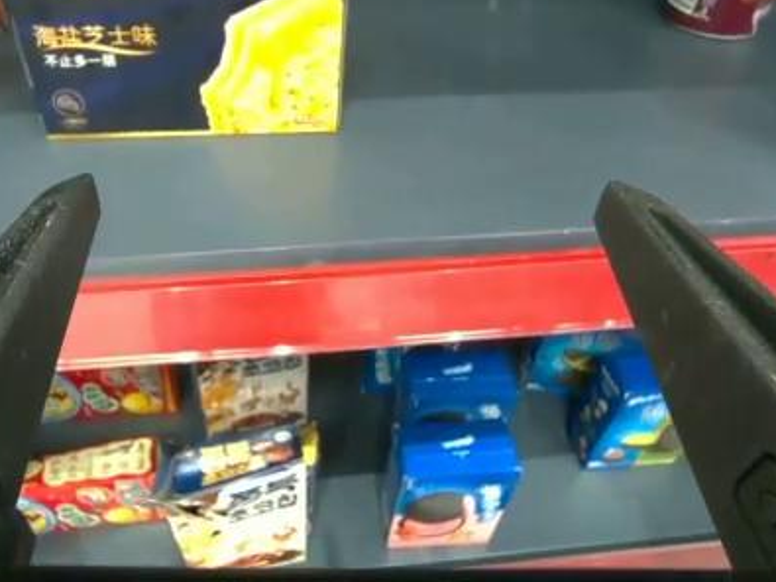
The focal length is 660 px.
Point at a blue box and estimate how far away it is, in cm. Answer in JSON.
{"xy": [191, 26], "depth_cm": 30.8}
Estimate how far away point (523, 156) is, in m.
0.348
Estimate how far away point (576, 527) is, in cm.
61.6
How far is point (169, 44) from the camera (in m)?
0.313
